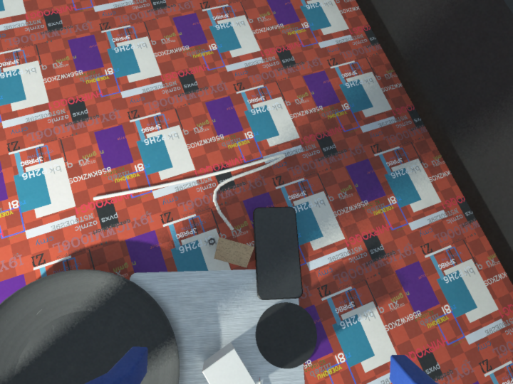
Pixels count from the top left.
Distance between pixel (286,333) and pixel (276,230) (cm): 15.6
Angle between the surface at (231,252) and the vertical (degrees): 22
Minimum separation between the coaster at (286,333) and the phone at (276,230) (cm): 0.5
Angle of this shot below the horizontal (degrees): 71
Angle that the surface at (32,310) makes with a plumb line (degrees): 69
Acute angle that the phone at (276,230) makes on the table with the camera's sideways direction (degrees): 87
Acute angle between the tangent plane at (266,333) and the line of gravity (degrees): 90
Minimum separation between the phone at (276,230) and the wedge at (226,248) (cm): 0.7
